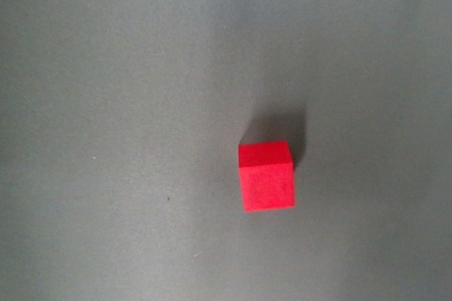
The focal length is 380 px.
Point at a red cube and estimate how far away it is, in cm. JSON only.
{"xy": [266, 163], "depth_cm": 24.3}
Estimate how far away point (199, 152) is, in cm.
27.3
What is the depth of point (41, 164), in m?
0.271
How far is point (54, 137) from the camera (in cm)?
26.0
